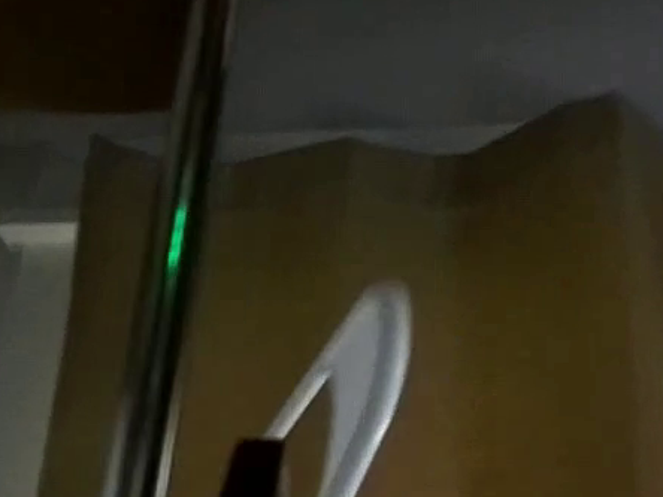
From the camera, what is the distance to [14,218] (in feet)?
4.55

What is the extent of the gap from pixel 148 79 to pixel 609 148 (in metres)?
0.49

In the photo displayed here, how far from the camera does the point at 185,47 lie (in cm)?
56.4

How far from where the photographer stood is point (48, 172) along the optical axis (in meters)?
1.45

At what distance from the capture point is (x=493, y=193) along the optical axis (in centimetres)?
123.4

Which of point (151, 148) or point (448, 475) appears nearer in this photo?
point (448, 475)

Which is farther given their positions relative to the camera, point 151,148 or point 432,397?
point 151,148

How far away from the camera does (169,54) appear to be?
1.18 metres

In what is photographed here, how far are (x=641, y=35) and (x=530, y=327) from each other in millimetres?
497

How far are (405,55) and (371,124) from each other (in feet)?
0.43

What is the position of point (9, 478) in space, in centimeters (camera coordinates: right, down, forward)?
(-35.0, 25.1, 118.5)

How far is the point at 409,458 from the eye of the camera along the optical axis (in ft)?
3.48

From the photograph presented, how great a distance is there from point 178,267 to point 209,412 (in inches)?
26.16

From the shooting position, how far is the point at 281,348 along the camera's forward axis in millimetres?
1140

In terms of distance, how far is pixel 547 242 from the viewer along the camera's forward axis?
1152mm

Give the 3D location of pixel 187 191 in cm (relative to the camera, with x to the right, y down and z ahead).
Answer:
(-6.4, -2.5, 49.5)

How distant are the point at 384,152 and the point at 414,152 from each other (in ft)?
0.12

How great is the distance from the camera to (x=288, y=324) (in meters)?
1.16

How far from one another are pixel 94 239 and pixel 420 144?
1.317ft

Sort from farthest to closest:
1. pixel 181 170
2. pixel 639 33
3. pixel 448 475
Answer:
pixel 639 33 > pixel 448 475 > pixel 181 170

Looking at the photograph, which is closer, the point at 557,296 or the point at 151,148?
the point at 557,296

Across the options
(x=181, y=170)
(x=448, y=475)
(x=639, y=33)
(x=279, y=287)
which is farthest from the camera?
(x=639, y=33)

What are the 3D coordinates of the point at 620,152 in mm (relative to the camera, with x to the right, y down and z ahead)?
(304, -100, 1159)
